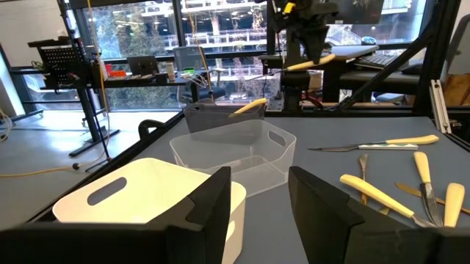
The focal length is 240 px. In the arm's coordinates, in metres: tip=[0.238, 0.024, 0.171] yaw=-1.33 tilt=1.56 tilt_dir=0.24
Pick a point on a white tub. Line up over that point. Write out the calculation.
White tub: pixel (140, 198)
Spot straight below the gripper: below the picture
Gap right in the picture ~ -0.168 m
Gap up in the picture ~ 0.211 m
Picture right, in the arm's axes = (cos(yaw), sin(yaw)) = (cos(-1.33), sin(-1.33)) = (0.238, -0.971)
Picture up, in the arm's axes = (-sin(yaw), cos(yaw)) = (0.971, 0.238)
Move = gap right * picture right + gap up * picture up = -0.168 * (0.238, -0.971) + 0.211 * (0.971, 0.238) = (0.165, 0.213) m
Target = tip + move = (0.238, 0.024) + (0.165, 0.213) = (0.403, 0.237) m
Length of the move = sqrt(0.165**2 + 0.213**2) = 0.269 m
Lined up already (within 0.02 m)? 0.269 >= 0.02, so no
